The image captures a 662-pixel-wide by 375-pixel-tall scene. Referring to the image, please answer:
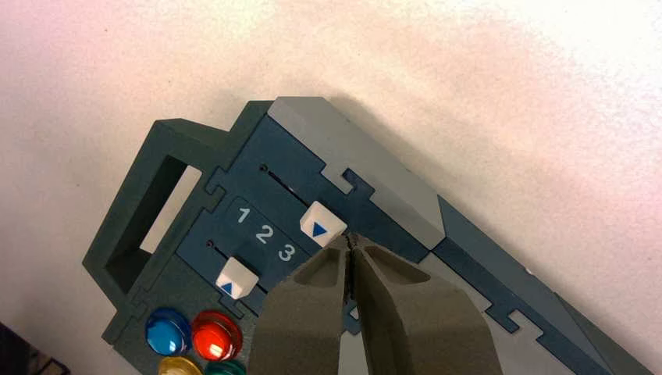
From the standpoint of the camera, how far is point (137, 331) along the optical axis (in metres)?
0.215

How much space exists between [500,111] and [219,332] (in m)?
0.218

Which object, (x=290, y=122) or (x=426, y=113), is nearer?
(x=290, y=122)

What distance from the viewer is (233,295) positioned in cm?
16.9

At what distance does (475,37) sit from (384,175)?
0.116 m

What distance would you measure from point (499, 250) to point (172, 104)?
0.263 m

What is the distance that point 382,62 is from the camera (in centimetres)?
22.2

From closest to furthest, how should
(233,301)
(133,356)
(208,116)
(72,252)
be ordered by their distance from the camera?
(233,301) → (133,356) → (208,116) → (72,252)

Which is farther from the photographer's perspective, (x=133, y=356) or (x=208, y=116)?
(x=208, y=116)

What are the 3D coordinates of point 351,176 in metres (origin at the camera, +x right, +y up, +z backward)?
(0.010, 0.004, -0.155)

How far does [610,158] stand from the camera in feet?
0.667

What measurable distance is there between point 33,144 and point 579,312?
47.4cm

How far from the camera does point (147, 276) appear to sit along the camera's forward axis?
202 millimetres

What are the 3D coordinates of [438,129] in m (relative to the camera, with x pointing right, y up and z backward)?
(0.073, 0.038, -0.223)

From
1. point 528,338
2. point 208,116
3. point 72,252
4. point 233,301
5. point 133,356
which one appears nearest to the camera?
point 528,338

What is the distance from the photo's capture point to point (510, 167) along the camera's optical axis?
218 mm

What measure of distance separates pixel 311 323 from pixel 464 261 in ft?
0.346

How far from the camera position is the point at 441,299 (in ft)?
0.259

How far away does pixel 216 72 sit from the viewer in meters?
0.251

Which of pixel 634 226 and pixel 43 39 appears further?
pixel 43 39

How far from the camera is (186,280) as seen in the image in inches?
7.65

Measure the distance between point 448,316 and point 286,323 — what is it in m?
0.035

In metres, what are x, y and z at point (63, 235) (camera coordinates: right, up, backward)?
(-0.269, -0.051, -0.333)
